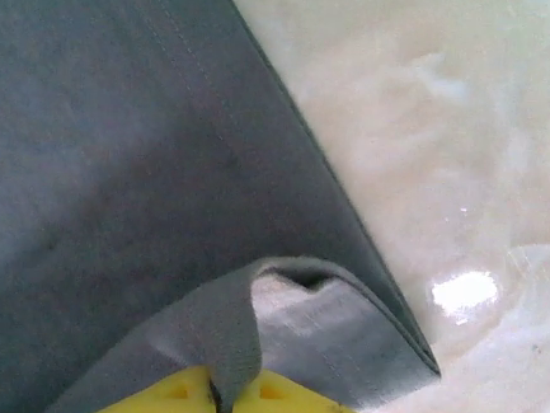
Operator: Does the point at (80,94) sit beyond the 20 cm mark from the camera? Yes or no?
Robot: no
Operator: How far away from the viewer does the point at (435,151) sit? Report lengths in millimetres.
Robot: 150 mm from the camera.
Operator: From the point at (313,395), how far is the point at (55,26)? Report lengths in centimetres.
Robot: I get 11.7 cm.
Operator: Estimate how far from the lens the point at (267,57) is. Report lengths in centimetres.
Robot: 13.9 cm.
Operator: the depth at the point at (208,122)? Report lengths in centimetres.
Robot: About 14.3 cm from the camera.
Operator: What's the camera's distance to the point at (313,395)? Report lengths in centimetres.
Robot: About 7.9 cm from the camera.
